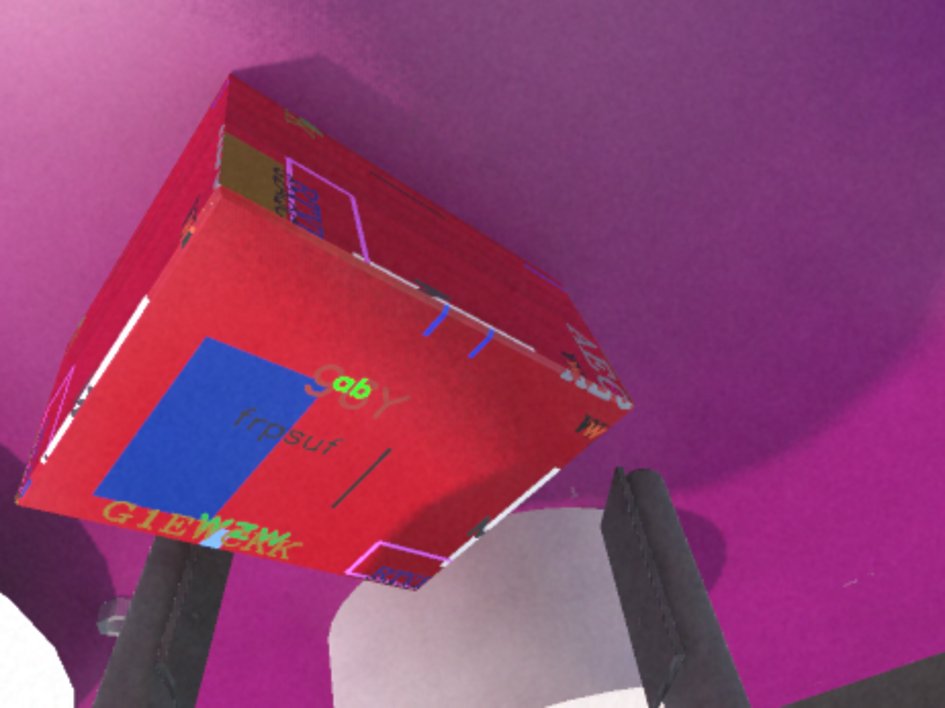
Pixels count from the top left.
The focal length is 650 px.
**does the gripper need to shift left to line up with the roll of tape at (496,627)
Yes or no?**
No.

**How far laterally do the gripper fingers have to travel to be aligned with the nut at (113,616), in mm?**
Left: 78 mm.

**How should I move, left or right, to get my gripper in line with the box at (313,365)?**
Left.

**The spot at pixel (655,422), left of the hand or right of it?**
Right.

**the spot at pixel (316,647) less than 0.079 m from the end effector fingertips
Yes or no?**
No.

